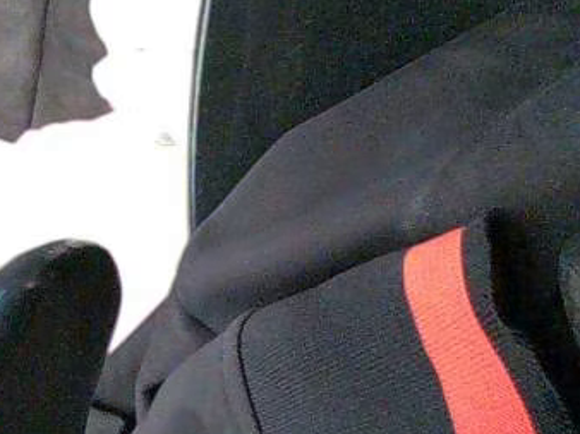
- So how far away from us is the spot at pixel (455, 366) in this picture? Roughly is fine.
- around 112 mm
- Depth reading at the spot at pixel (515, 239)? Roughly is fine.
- around 121 mm
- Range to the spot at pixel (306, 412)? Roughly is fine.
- around 133 mm
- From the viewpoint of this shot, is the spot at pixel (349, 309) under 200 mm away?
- yes
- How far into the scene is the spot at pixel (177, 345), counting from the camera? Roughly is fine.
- around 239 mm
